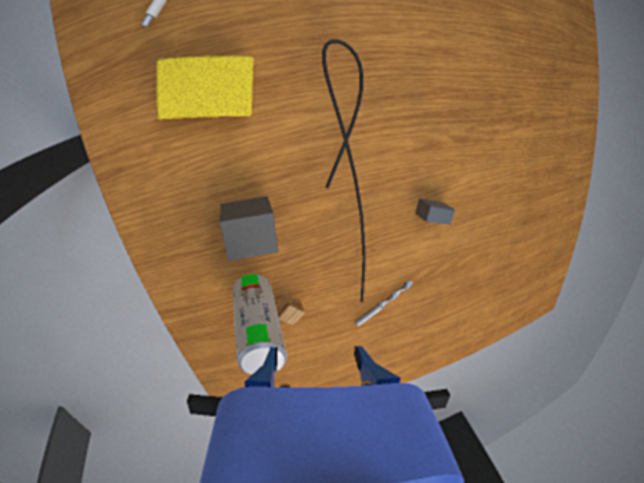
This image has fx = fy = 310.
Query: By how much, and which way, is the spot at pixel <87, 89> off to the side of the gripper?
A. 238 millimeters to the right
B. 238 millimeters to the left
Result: B. 238 millimeters to the left
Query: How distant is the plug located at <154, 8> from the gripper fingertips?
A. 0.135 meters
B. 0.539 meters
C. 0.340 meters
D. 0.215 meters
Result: C. 0.340 meters
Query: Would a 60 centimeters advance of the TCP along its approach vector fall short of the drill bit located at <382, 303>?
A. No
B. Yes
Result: A. No
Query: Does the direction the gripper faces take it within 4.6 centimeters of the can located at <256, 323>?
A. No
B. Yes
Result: A. No
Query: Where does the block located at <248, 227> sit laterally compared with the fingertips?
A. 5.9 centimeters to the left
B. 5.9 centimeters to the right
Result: A. 5.9 centimeters to the left
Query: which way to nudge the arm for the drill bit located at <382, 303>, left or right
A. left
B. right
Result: B. right
